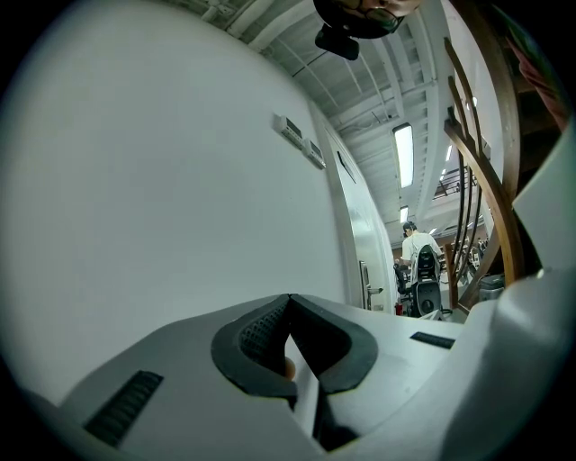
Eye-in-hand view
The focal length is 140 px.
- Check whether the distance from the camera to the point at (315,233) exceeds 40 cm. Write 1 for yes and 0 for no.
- 0
